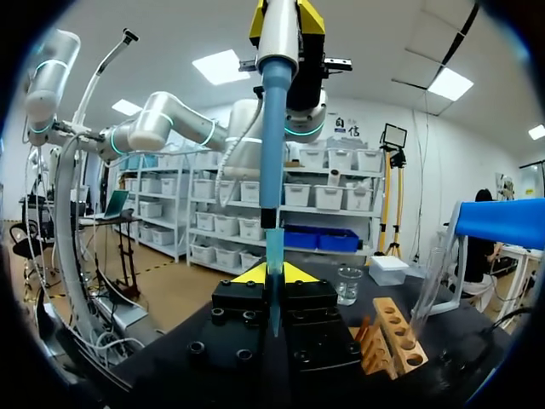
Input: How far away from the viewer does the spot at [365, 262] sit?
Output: about 189cm
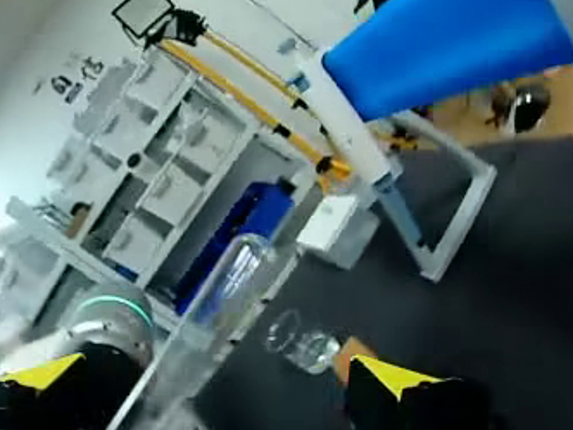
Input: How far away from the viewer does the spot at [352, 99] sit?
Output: about 31cm
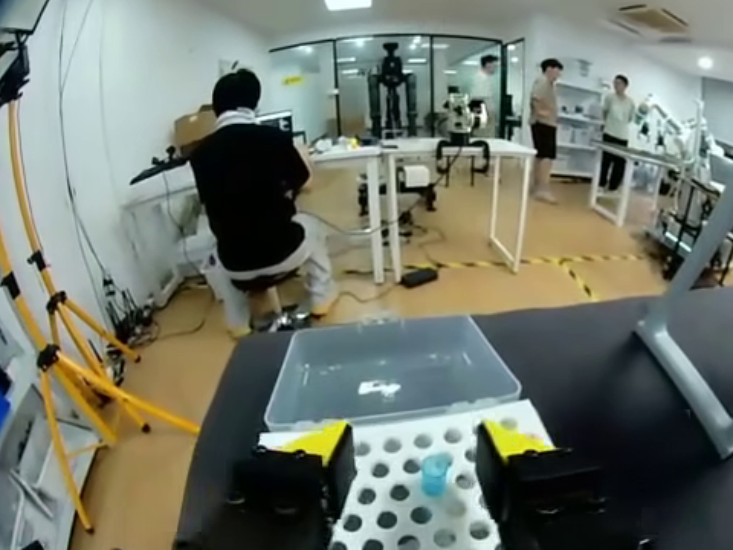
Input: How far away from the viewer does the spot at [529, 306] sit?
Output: about 151cm
